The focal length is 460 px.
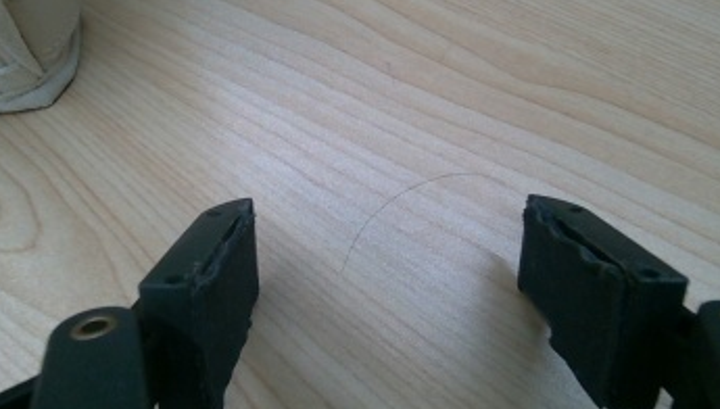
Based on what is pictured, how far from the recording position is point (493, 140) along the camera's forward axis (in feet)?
0.433

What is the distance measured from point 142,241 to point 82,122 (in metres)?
0.047

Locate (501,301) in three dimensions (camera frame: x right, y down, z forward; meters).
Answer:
(0.034, 0.023, 0.108)

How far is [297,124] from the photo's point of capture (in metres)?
0.134

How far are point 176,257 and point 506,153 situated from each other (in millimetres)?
95

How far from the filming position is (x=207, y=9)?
0.159 metres

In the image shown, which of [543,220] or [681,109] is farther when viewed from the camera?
[681,109]

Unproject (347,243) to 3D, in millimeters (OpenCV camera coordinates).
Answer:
(-3, 10, 115)

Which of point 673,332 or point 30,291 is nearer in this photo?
point 673,332

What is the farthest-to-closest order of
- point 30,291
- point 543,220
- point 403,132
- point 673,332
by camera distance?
point 403,132, point 30,291, point 543,220, point 673,332

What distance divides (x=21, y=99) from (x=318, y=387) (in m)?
0.118

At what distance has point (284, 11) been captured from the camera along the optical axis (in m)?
0.159

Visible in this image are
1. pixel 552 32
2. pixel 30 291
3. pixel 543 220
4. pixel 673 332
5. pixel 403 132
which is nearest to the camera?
pixel 673 332

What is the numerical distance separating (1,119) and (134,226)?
0.199ft

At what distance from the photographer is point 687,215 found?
4.76 inches

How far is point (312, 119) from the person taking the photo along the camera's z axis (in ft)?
0.442

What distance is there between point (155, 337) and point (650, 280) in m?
0.068

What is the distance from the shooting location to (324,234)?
0.381 feet

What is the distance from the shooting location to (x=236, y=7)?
0.160 metres

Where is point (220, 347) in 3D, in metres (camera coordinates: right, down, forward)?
(-0.022, 0.022, 0.070)

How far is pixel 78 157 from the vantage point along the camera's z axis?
126 millimetres

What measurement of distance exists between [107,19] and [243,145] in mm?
77

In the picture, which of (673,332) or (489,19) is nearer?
(673,332)
